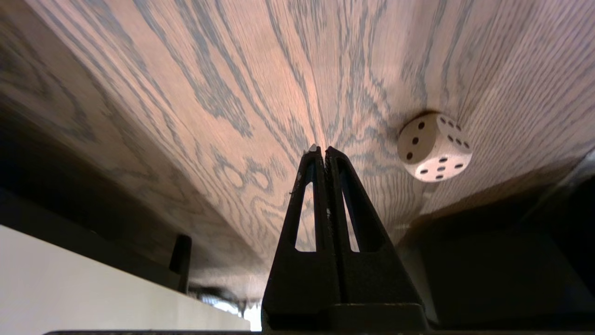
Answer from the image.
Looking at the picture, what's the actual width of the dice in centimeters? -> 6.0 cm
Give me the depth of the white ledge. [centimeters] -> 25.4 cm
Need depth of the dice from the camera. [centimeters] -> 25.9 cm
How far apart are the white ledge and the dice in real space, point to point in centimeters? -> 31.3 cm
